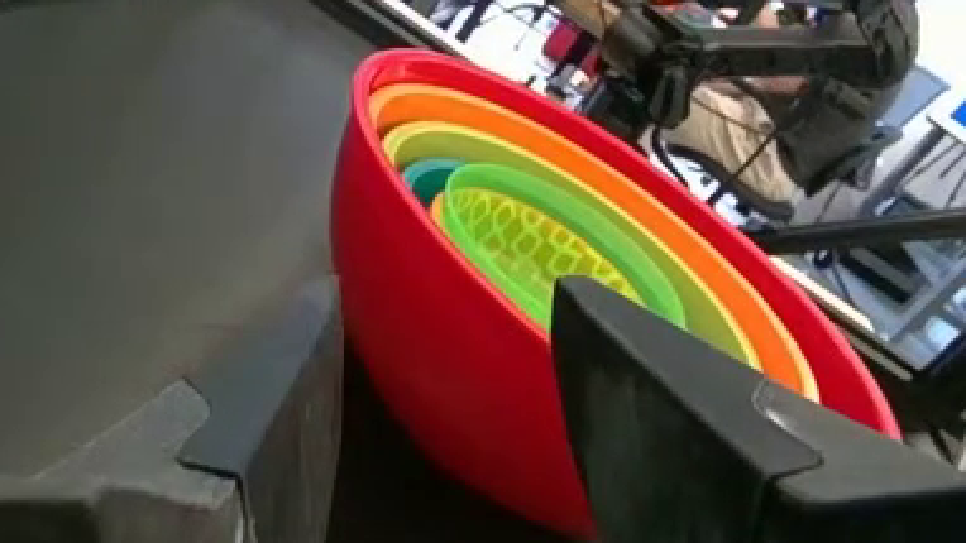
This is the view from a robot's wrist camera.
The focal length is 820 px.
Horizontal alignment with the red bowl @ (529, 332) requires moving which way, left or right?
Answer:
right
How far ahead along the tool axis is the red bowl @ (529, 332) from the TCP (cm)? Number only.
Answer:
10.9
